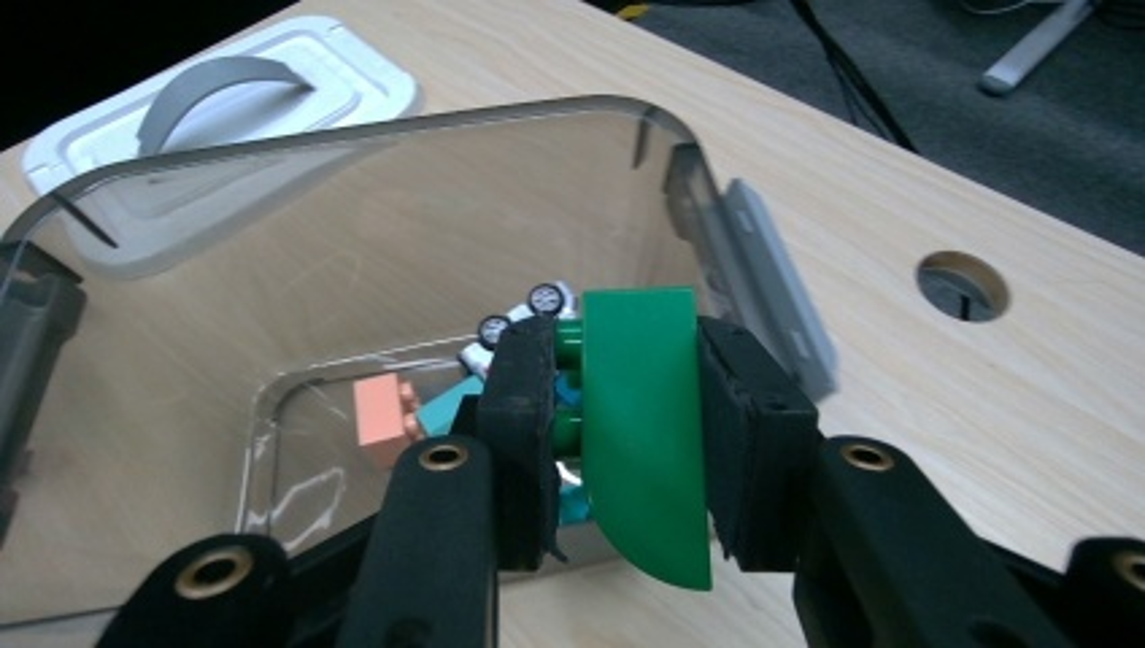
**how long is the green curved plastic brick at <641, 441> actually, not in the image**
~0.045 m.

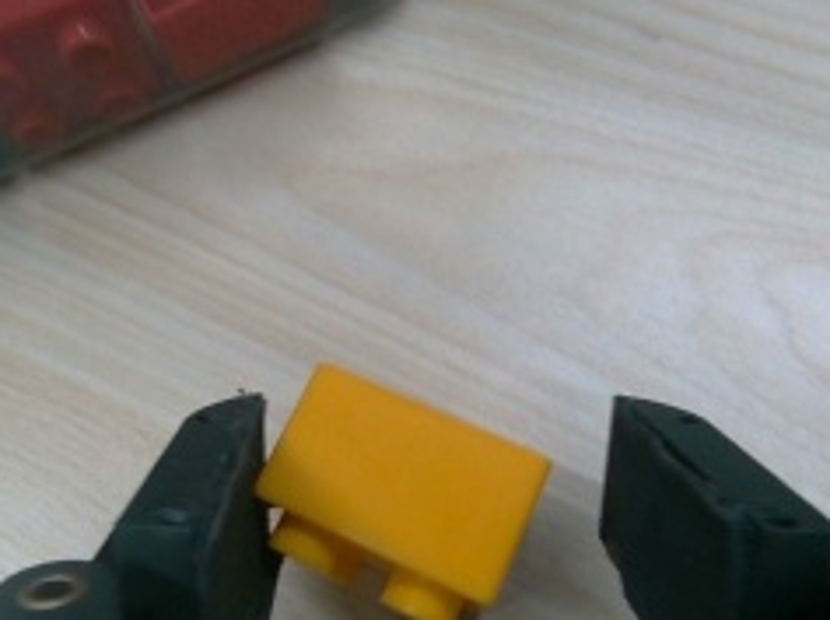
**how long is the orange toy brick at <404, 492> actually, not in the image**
~0.029 m.

